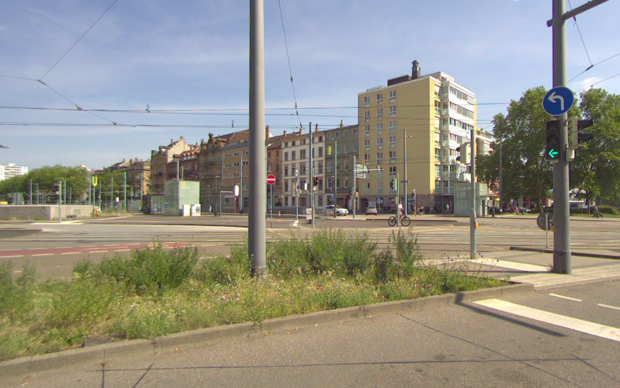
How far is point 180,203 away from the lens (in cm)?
4711

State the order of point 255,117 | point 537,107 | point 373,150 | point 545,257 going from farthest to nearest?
point 373,150 → point 545,257 → point 537,107 → point 255,117

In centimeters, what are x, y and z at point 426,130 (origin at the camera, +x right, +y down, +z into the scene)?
(2011, -1053, 6459)

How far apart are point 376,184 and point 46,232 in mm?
59070

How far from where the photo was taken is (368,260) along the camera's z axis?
8.03 metres

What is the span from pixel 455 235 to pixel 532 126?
5224 cm

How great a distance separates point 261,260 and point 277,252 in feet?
1.17

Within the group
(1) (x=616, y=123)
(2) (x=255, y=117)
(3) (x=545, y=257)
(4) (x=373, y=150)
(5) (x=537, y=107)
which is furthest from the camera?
(4) (x=373, y=150)

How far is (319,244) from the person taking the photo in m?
7.43

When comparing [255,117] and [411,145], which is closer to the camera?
[255,117]

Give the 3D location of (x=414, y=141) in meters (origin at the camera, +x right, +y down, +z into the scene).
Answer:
(18.43, -8.92, 66.35)

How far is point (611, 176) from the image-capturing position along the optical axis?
56257 millimetres

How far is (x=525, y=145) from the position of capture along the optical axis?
58335 millimetres

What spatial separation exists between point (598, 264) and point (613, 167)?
60.6 m

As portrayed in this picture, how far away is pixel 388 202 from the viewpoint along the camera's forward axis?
230ft

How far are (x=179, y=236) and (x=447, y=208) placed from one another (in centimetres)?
5111

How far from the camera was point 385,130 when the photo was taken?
70.7m

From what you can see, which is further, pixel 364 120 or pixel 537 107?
pixel 364 120

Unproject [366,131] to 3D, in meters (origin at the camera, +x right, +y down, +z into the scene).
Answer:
(11.12, -11.83, 74.22)

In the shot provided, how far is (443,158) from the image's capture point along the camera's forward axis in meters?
67.1

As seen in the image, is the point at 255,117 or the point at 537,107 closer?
the point at 255,117

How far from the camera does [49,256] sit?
10586 mm

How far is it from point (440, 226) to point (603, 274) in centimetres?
1569
